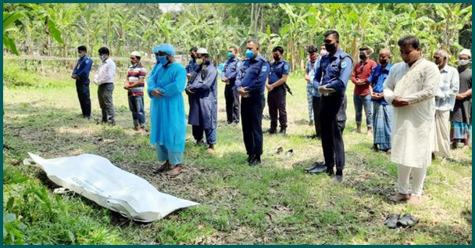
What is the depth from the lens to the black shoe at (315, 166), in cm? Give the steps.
Opposite edges: (303, 169), (324, 163)
Physical span across the line of sight ≈ 28.7 cm
Span in pixels = √((324 − 303)² + (169 − 163)²) = 22 px
Focal length ≈ 430 px
Depth = focal length × physical span ÷ span in pixels = 430 × 28.7 ÷ 22 = 561.0 cm
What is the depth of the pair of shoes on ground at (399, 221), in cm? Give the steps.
Opposite edges: (384, 221), (418, 220)
Physical span across the line of sight ≈ 31.0 cm
Span in pixels = √((418 − 384)² + (221 − 220)²) = 34 px
Depth = focal length × physical span ÷ span in pixels = 430 × 31.0 ÷ 34 = 392.1 cm
